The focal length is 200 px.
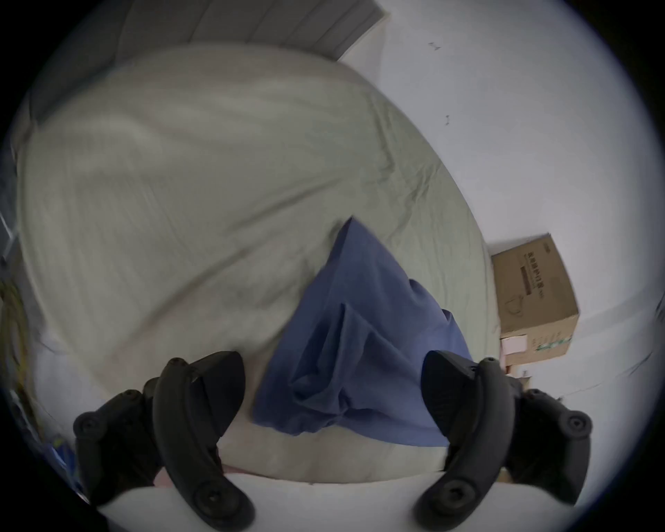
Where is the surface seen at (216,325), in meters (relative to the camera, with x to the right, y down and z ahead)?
(-0.068, 0.035, 0.100)

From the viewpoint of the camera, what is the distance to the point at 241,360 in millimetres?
94

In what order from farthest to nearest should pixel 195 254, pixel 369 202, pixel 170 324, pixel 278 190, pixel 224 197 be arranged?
pixel 369 202
pixel 278 190
pixel 224 197
pixel 195 254
pixel 170 324

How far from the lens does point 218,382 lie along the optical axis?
66mm

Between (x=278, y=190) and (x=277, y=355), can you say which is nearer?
(x=277, y=355)

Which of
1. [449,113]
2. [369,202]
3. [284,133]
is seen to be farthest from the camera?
[449,113]

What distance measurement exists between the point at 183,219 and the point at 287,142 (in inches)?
5.53

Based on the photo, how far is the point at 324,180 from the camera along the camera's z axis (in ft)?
0.650

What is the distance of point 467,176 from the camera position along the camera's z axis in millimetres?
832

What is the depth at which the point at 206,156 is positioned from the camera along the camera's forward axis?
0.122 metres

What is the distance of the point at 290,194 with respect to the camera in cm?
16.4

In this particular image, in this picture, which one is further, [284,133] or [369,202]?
[369,202]

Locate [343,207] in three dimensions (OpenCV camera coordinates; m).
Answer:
(0.011, -0.063, 0.202)

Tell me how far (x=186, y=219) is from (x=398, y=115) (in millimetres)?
869

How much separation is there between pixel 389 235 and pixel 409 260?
0.049m

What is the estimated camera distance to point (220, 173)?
127mm

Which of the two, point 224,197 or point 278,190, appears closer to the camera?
point 224,197

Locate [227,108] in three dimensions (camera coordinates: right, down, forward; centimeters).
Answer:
(-11.3, -17.1, 14.7)

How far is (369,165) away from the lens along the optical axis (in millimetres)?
274

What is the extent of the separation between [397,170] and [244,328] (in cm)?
36.7

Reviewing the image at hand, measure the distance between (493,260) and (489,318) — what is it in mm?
733

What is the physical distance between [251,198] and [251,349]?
0.109 metres

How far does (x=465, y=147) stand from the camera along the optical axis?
72.7cm
